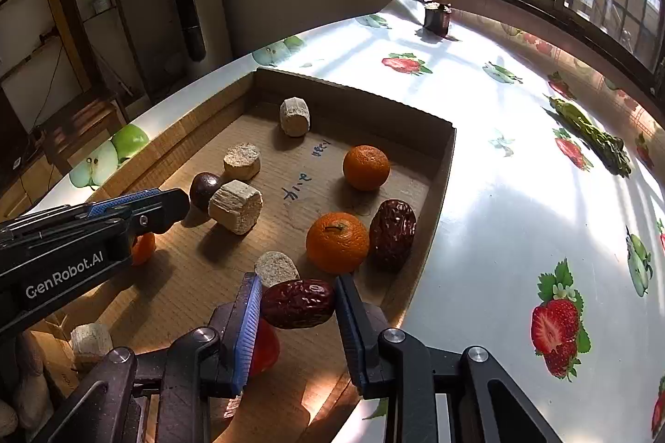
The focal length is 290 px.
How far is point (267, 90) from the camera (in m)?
0.275
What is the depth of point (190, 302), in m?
0.157
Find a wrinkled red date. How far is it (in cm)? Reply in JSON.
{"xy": [292, 303], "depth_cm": 11.0}
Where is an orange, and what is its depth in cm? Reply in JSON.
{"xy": [336, 245], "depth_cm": 14.7}
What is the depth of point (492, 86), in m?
0.314
